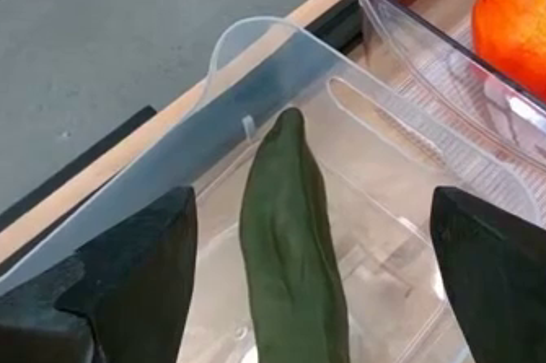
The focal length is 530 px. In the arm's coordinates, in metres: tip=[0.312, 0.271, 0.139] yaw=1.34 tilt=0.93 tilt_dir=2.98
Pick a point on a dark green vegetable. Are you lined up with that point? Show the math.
Dark green vegetable: at (294, 264)
Where the gripper would land if lowered straight down: (320, 326)
Error right in the picture ≈ -0.009 m
Error up in the picture ≈ 0.025 m
Picture right, in the arm's axes = (cos(yaw), sin(yaw)) = (cos(1.34), sin(1.34)) = (0.229, 0.973)
Picture up, in the arm's axes = (-sin(yaw), cos(yaw)) = (-0.973, 0.229)
Move = error right × picture right + error up × picture up = -0.009 × (0.229, 0.973) + 0.025 × (-0.973, 0.229) = (-0.026, -0.003) m
Goal = tip + move = (0.312, 0.271) + (-0.026, -0.003) = (0.286, 0.268) m
Length of the move = √((-0.026)² + (-0.003)²) = 0.026 m
Lined up (within 0.02 m)? 0.026 ≥ 0.02, so no
